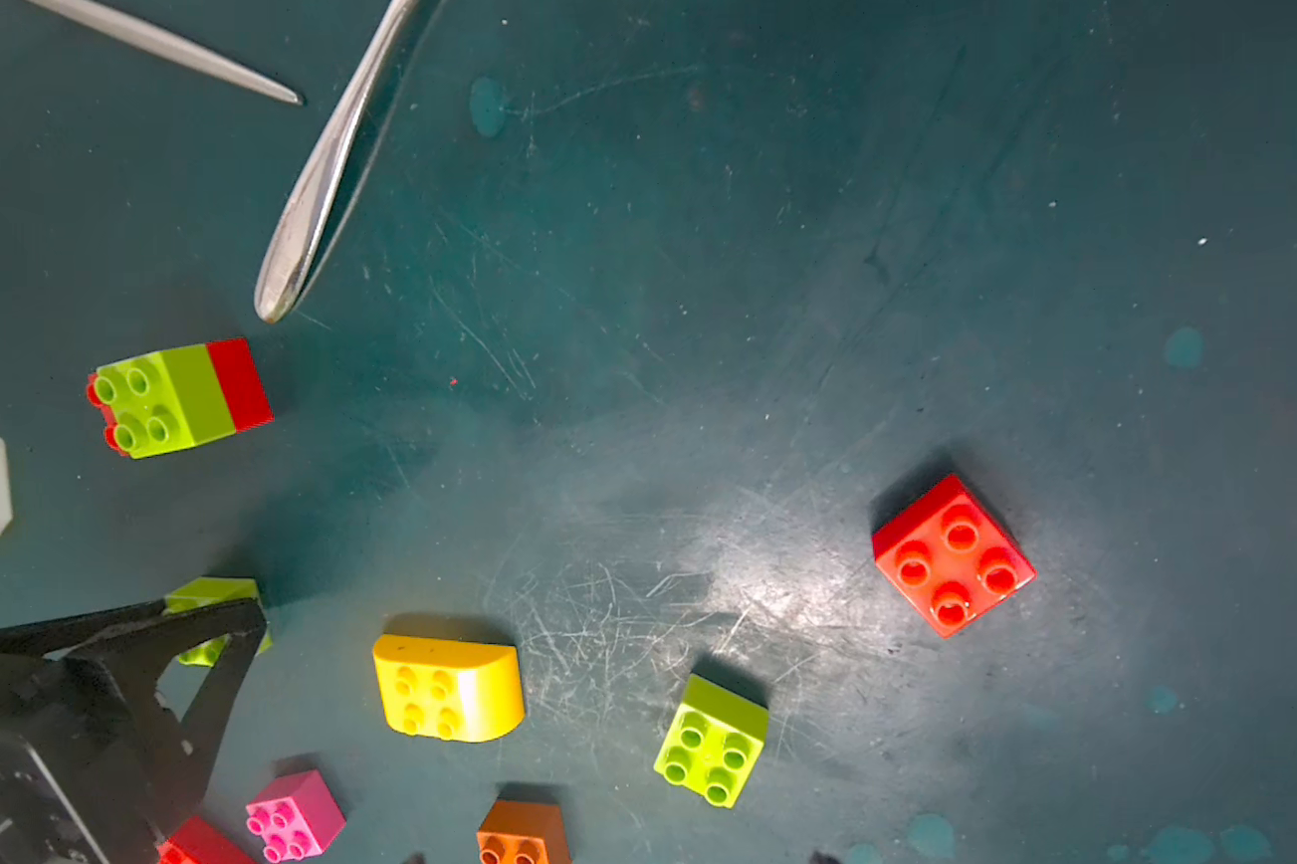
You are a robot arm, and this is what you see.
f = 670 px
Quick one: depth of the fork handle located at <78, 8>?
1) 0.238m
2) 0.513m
1
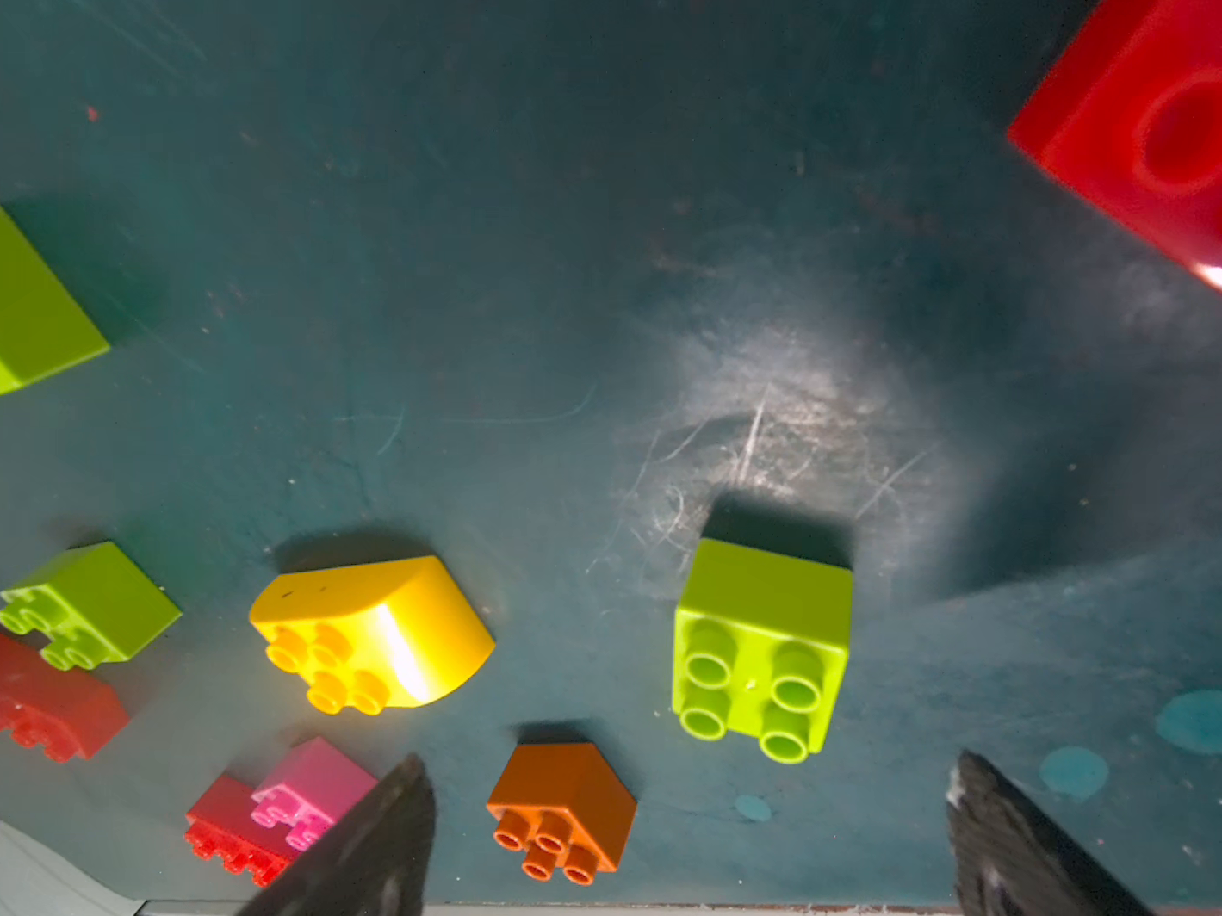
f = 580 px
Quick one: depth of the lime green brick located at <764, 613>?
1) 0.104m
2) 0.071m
1
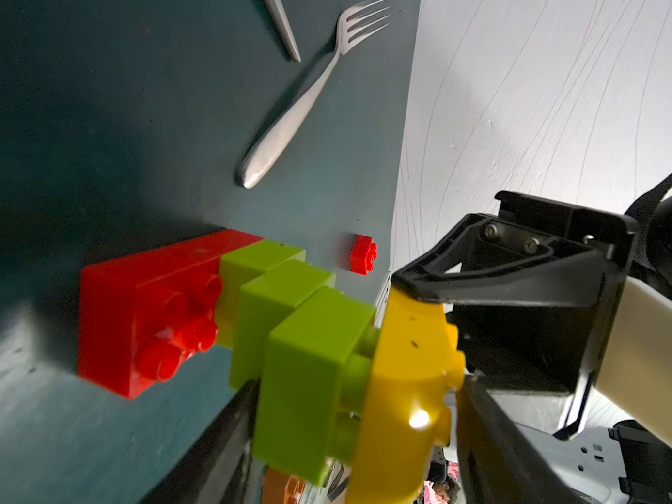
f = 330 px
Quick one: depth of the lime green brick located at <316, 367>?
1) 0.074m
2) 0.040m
1
